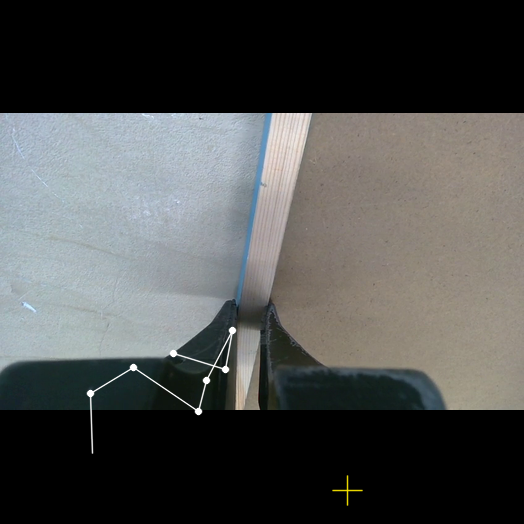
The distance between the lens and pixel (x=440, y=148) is 5 inches.
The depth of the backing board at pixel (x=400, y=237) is 6 inches.
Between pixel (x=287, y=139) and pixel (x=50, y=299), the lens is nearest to pixel (x=287, y=139).
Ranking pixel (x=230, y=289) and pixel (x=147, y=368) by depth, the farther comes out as pixel (x=230, y=289).
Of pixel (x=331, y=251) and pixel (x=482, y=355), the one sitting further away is pixel (x=482, y=355).
